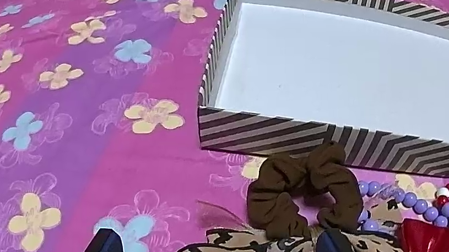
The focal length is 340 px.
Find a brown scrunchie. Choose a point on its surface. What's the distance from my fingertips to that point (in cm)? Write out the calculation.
Where the fingertips would meet: pixel (218, 234), depth ~ 13.1 cm
Brown scrunchie: pixel (284, 176), depth ~ 17.0 cm
Ahead = object depth - fingertip depth = 17.0 - 13.1 = 3.9 cm
Right of the fingertips ~ 3.3 cm
Down from the fingertips ~ -1.9 cm
Total distance = sqrt(ahead**2 + right**2 + down**2) = sqrt(3.9**2 + 3.3**2 + (-1.9)**2) = 5.5 cm
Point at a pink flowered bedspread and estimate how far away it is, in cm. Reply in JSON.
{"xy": [42, 117], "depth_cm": 24.9}
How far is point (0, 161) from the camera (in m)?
0.22
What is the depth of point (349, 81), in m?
0.27
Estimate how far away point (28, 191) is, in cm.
20.3
